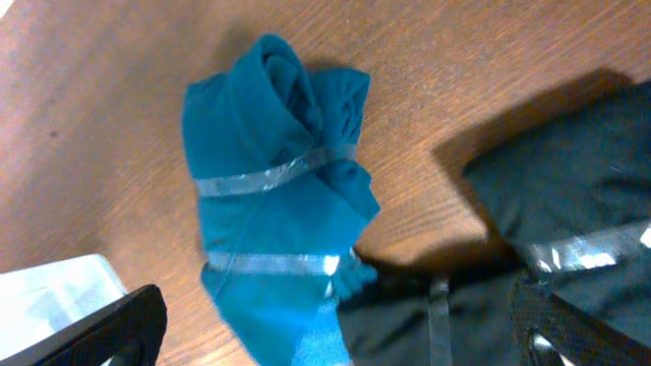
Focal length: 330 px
Prompt: quick check: the spot at pixel <177, 238> or the spot at pixel <620, 244> closer to cam?
A) the spot at pixel <620, 244>
B) the spot at pixel <177, 238>
Response: A)

